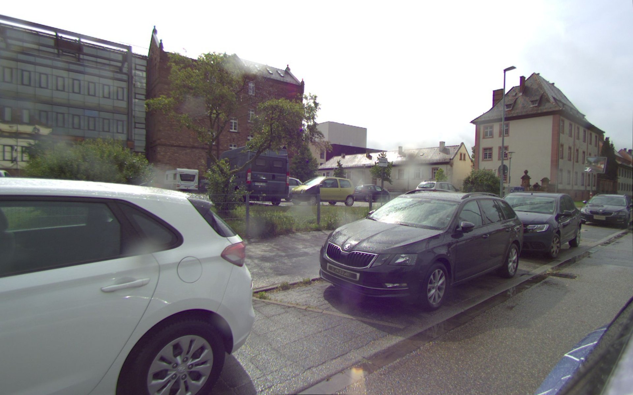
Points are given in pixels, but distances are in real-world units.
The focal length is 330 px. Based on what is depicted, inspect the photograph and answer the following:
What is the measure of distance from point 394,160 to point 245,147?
57.4 metres

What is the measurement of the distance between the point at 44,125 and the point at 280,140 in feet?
124

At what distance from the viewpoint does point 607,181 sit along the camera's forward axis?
60.2m

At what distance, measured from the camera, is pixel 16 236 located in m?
1.67

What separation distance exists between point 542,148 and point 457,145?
45.5 ft

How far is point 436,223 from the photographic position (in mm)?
5902

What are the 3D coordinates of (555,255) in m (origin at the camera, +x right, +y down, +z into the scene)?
(5.69, 1.40, 7.66)

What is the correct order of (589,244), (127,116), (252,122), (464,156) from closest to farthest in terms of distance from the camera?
(252,122) < (589,244) < (127,116) < (464,156)

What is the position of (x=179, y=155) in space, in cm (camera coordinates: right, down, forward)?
(-1756, -492, 4326)

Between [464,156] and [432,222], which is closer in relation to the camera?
[432,222]

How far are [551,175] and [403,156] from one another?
83.2ft

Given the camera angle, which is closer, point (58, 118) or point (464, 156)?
point (58, 118)

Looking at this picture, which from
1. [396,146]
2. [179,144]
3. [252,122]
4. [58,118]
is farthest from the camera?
[396,146]

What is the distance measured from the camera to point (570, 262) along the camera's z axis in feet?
23.7

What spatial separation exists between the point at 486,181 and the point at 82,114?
4116 centimetres

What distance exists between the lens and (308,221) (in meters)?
11.2

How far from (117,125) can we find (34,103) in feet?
24.9

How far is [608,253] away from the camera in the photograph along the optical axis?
830 cm

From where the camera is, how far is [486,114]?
5011 cm

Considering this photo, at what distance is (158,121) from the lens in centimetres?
4160

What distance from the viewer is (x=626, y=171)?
234ft

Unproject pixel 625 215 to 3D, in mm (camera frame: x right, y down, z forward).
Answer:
(14026, 917, 14629)

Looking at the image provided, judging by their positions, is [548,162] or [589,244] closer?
[589,244]
